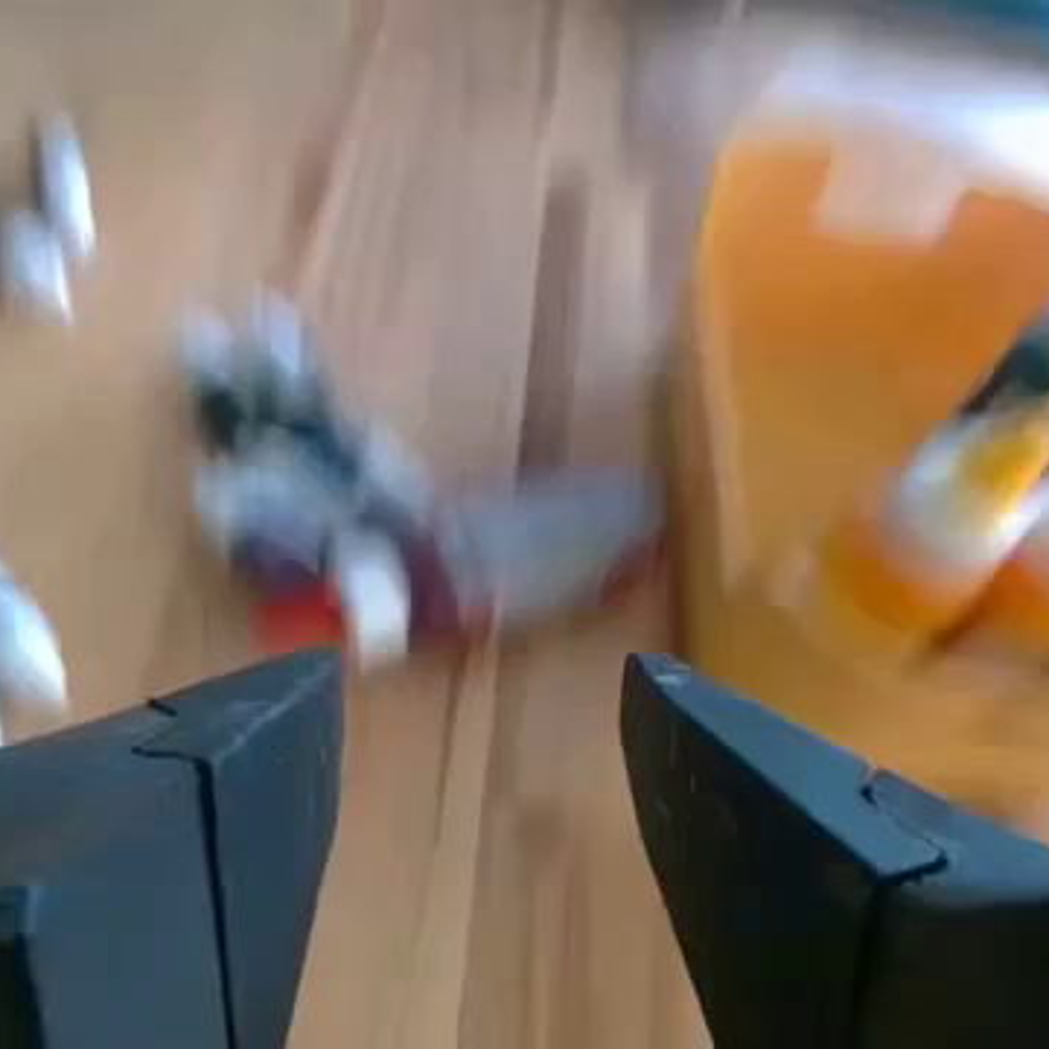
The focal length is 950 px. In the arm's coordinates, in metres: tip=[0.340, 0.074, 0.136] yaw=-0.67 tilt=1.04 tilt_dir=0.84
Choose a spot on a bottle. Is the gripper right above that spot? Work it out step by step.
Bottle: pixel (916, 552)
Going straight down, the gripper lands at: (388, 988)
Gap right in the picture ≈ 0.106 m
Gap up in the picture ≈ 0.070 m
Picture right, in the arm's axes = (cos(yaw), sin(yaw)) = (cos(-0.67), sin(-0.67)) = (0.784, -0.621)
Picture up, in the arm's axes = (-sin(yaw), cos(yaw)) = (0.621, 0.784)
Move = gap right × picture right + gap up × picture up = 0.106 × (0.784, -0.621) + 0.070 × (0.621, 0.784) = (0.127, -0.011) m
New position = tip + move = (0.340, 0.074) + (0.127, -0.011) = (0.467, 0.063) m
Length of the move = √(0.127² + (-0.011)²) = 0.127 m
Lined up (within 0.02 m)? 0.127 ≥ 0.02, so no
